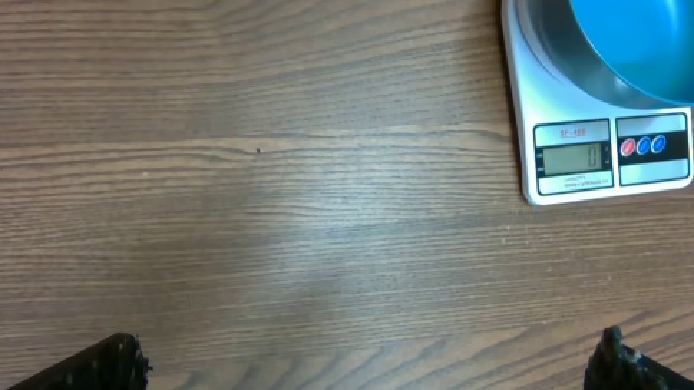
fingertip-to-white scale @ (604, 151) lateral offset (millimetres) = right 186
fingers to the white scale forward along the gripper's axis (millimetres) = 277
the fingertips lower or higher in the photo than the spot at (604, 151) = lower
